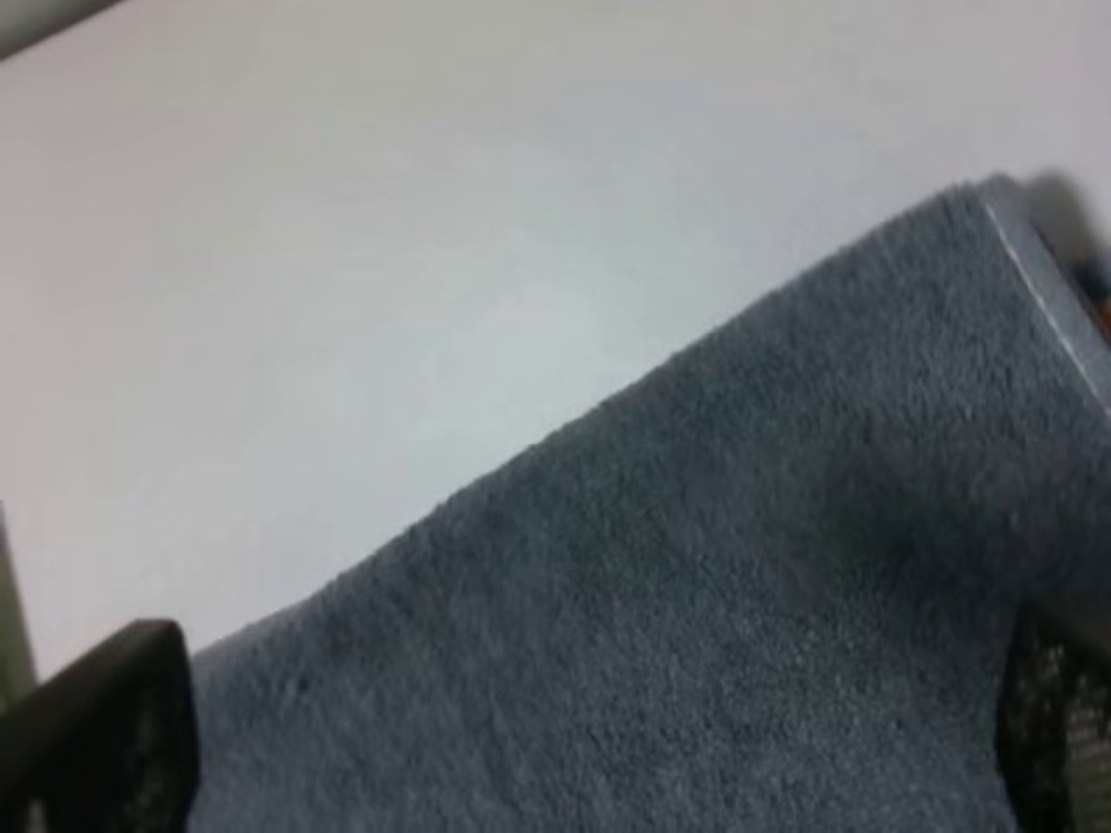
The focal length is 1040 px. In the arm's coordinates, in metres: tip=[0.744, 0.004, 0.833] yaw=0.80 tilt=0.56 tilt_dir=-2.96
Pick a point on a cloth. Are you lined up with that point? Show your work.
Cloth: pixel (723, 611)
Where the gripper would land: (788, 554)
Gap right in the picture ≈ -0.013 m
Gap up in the picture ≈ -0.013 m
Picture right, in the arm's axes = (cos(yaw), sin(yaw)) = (cos(0.80), sin(0.80)) = (0.697, 0.717)
Picture up, in the arm's axes = (-sin(yaw), cos(yaw)) = (-0.717, 0.697)
Move = gap right · picture right + gap up · picture up = -0.013 · (0.697, 0.717) + (-0.013) · (-0.717, 0.697) = (0.000, -0.018) m
Target = tip + move = (0.744, 0.004) + (0.000, -0.018) = (0.744, -0.014) m
Distance to move = √(0.000² + (-0.018)²) = 0.018 m
Lined up (within 0.02 m)? 0.018 < 0.02, so yes
